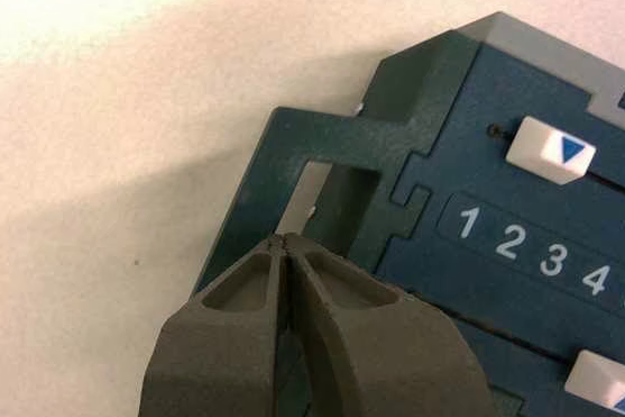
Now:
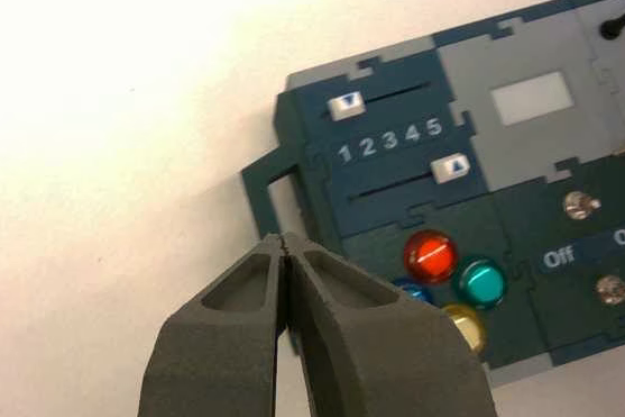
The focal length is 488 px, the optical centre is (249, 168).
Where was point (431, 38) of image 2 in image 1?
out of view
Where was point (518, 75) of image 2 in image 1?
out of view
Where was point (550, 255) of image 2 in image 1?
out of view
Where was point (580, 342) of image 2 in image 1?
out of view
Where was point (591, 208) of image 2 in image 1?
out of view
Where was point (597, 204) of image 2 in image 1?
out of view
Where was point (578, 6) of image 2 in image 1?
out of view
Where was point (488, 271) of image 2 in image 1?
out of view
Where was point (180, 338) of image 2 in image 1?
on the gripper
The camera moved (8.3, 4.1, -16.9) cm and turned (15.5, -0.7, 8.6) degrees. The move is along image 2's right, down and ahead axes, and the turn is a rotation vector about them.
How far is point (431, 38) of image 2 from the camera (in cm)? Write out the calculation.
In image 1: out of view, so can't triangulate
Depth: about 32.0 cm
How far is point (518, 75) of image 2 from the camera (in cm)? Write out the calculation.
In image 1: out of view, so can't triangulate
Depth: about 31.6 cm
